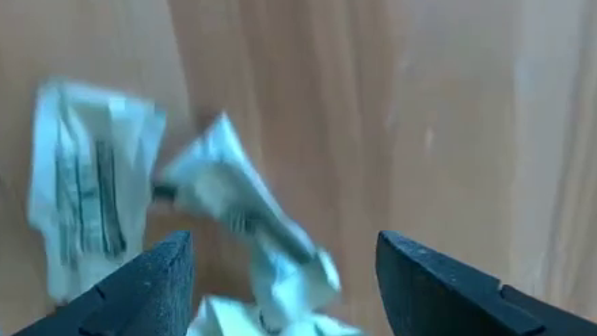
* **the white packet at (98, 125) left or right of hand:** Left.
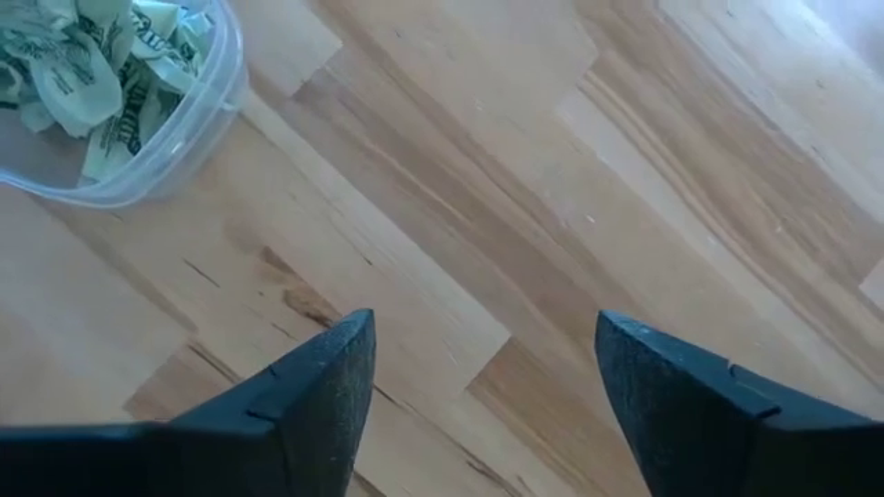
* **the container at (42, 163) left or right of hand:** Left.
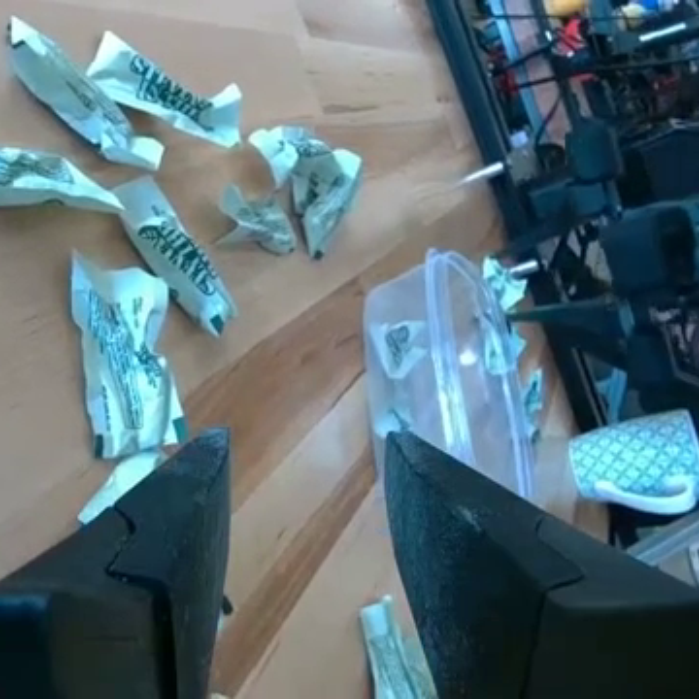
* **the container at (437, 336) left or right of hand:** Right.
